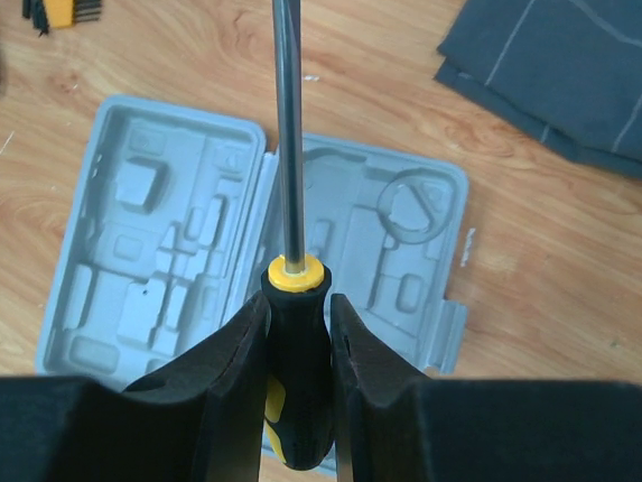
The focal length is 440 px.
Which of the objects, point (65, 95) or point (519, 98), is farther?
point (65, 95)

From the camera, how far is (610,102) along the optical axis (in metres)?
0.254

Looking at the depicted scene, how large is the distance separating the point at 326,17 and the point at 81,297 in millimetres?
258

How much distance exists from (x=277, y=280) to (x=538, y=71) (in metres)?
0.241

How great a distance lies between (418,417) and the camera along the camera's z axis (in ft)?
0.121

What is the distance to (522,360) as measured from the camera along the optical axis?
276 millimetres

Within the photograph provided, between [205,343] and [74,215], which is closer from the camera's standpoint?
[205,343]

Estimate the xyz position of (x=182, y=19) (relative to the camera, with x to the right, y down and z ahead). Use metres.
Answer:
(-0.101, -0.161, 0.317)

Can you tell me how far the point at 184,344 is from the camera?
0.956 feet

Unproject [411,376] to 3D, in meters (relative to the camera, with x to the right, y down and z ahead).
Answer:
(0.017, 0.025, 0.081)

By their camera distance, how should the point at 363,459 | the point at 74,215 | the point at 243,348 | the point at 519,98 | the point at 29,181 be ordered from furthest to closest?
the point at 29,181, the point at 74,215, the point at 519,98, the point at 243,348, the point at 363,459

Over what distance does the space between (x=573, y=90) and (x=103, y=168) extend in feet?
1.007

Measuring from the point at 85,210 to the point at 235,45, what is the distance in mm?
155

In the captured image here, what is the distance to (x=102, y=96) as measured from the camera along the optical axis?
1.052 ft

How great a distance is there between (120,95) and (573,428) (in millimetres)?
322

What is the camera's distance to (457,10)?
0.965 feet

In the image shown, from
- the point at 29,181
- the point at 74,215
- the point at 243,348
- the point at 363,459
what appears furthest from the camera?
the point at 29,181

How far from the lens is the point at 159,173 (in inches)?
11.69

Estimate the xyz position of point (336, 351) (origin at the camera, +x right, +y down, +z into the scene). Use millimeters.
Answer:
(4, 26, 101)

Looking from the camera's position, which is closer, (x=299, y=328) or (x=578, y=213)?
(x=299, y=328)

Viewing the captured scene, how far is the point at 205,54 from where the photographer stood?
31.3 cm

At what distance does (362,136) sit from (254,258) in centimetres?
10.9

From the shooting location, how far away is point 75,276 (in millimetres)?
296
